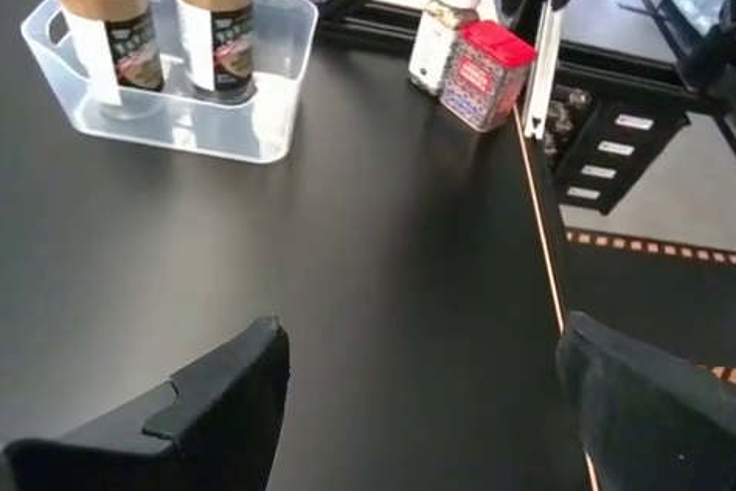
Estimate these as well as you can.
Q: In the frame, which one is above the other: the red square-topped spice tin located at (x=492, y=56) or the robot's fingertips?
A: the red square-topped spice tin located at (x=492, y=56)
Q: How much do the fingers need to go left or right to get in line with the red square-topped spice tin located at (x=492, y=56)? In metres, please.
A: 0.099m right
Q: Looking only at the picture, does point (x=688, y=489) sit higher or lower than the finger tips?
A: lower
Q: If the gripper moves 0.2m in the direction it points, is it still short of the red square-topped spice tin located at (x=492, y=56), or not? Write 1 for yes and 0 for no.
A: 1
